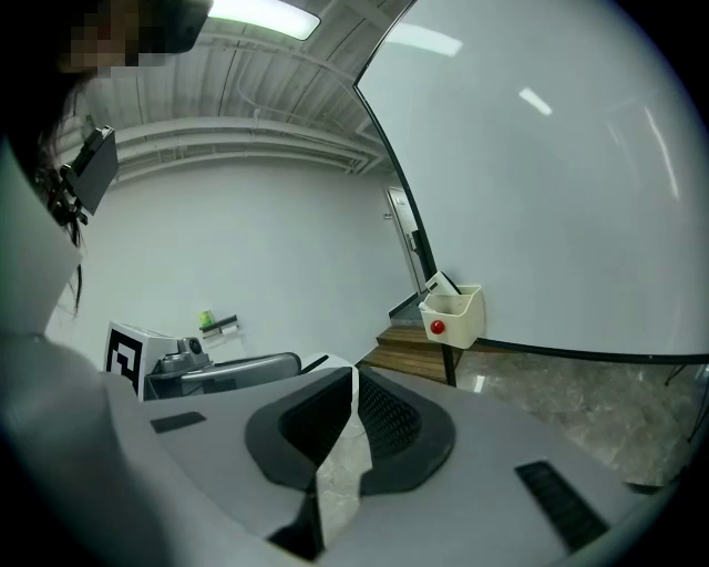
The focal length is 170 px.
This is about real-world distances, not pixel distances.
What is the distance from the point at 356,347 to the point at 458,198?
1744 mm

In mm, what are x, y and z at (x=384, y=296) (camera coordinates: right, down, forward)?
(402, 175, 2211)

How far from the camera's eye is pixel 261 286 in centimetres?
128.8

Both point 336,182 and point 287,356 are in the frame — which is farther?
point 336,182

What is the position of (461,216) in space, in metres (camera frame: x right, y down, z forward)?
(0.228, -0.143, 0.308)

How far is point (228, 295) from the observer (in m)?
1.111

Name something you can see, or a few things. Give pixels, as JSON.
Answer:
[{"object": "cream holder", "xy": [453, 313]}, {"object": "whiteboard", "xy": [553, 189]}]

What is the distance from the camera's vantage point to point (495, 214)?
0.244 m

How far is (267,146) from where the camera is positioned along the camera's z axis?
51.99 inches

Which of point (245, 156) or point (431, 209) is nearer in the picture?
point (431, 209)

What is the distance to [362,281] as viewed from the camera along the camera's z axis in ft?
6.568

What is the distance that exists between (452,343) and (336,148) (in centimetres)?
225.6

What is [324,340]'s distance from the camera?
1.559 meters

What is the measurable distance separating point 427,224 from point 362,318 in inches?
63.80

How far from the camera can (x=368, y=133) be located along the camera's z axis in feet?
5.168

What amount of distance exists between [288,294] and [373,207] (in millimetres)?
1832

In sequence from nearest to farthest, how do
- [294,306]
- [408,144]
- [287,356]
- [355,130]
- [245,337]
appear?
[287,356], [408,144], [245,337], [294,306], [355,130]

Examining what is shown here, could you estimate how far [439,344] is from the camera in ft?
4.600
